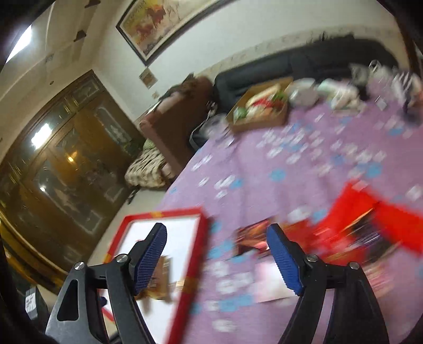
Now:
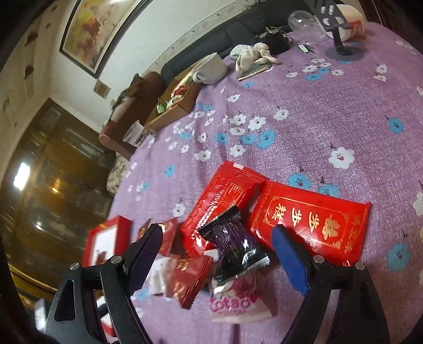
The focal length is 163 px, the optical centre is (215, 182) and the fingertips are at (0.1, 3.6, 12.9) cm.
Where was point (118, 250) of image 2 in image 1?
[197, 246]
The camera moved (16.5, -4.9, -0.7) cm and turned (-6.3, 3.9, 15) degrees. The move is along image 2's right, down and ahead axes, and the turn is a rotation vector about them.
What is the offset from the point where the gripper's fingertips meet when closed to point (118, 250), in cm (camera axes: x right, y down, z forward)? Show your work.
In image 1: (197, 246)
Lens distortion: too large to triangulate
Depth ≈ 25.6 cm
Right of the camera ≈ -18.9 cm
Down from the camera ≈ 13.3 cm
Offset = (right, down, depth) − fingertips = (-18.9, 13.3, 25.6) − (0.1, 3.6, 12.9) = (-19.0, 9.7, 12.7) cm
If I closed now, would that point be between the fingertips? no
